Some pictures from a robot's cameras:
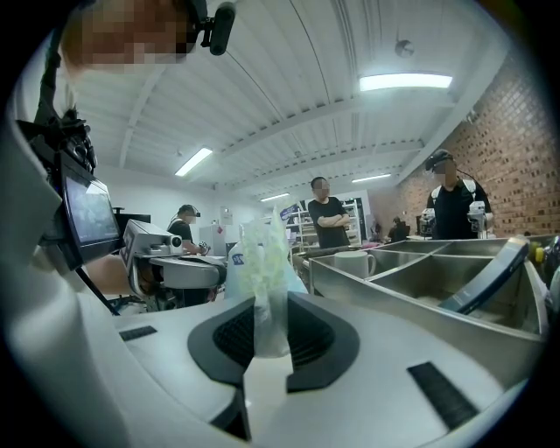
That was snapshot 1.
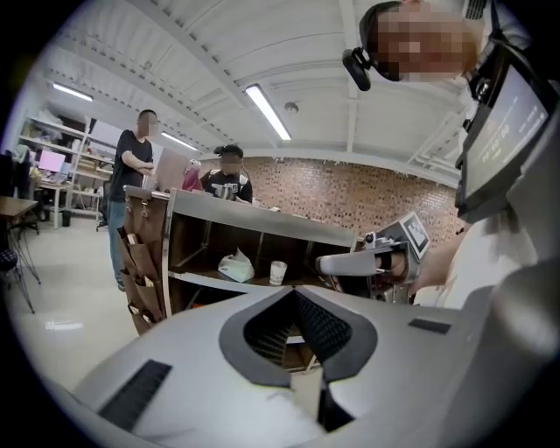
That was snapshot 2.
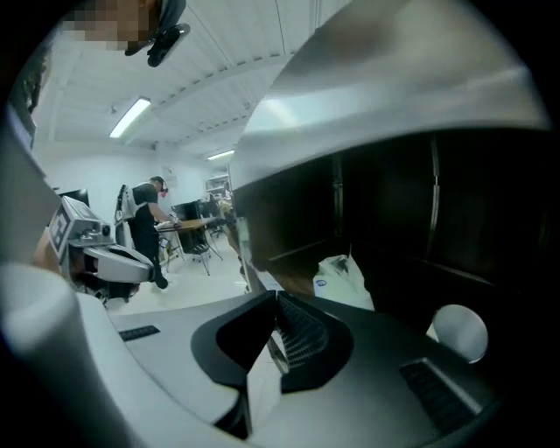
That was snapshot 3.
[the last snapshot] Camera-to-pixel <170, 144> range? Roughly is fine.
about 245cm
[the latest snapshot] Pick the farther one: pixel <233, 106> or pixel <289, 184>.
pixel <233, 106>
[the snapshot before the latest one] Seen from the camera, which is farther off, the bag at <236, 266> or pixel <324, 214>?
pixel <324, 214>
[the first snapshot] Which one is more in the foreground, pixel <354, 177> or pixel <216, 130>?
pixel <216, 130>
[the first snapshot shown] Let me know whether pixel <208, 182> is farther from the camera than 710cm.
no
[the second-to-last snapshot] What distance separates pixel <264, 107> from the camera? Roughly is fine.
about 128cm
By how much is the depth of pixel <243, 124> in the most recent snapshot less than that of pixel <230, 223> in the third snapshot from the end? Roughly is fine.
129cm
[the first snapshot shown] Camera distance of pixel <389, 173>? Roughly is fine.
about 247cm
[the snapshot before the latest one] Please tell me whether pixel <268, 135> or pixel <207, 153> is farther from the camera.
pixel <207, 153>
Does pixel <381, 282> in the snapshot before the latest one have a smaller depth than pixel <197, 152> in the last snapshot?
yes
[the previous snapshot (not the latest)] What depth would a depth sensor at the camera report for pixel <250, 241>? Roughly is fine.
about 78cm
